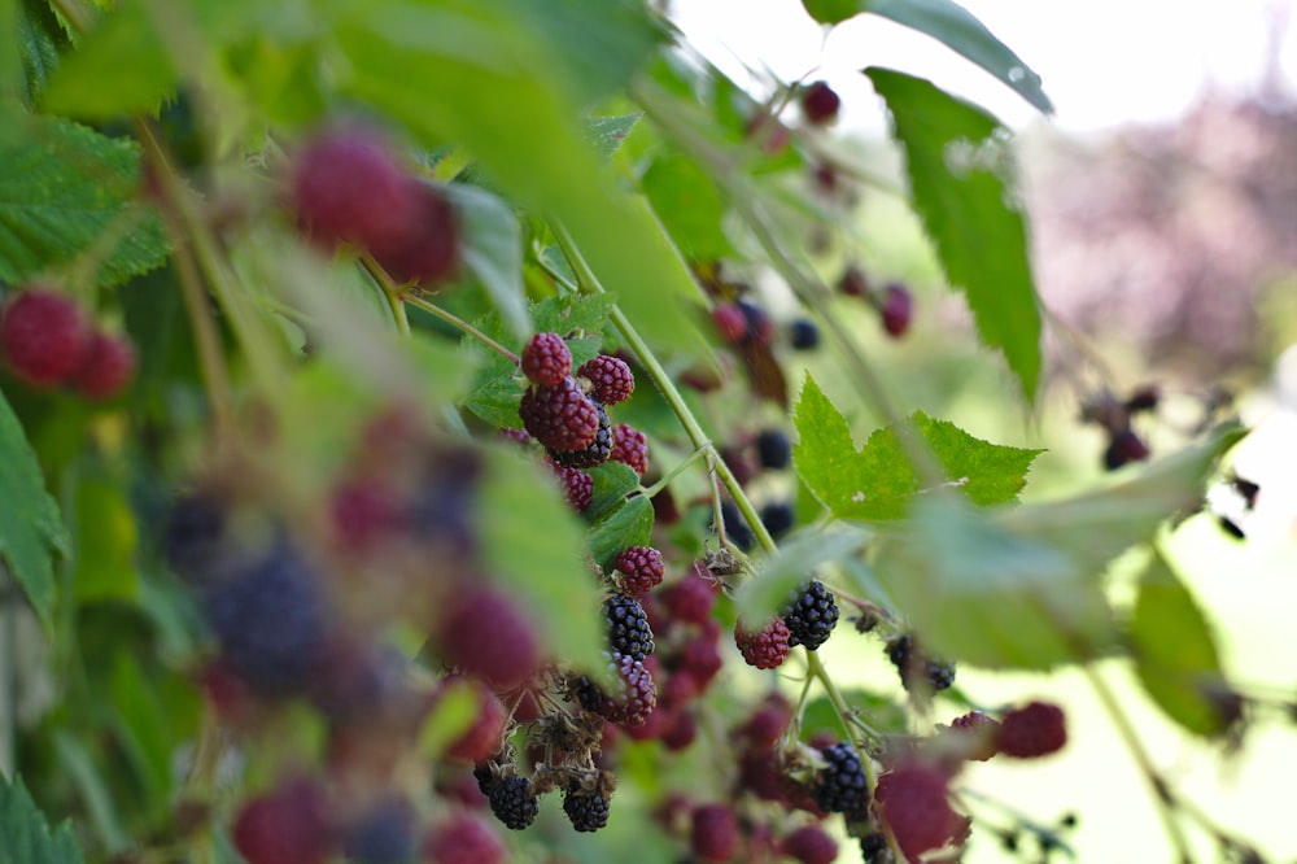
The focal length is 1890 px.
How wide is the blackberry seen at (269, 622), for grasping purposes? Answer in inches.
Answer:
0.7
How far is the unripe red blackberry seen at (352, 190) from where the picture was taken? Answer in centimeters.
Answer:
25.6
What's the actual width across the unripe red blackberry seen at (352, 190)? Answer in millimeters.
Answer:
16
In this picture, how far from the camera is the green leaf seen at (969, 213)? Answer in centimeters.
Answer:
45.8
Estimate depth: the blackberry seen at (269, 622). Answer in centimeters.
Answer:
25.1
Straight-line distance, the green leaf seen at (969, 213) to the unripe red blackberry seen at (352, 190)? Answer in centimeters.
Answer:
23.4
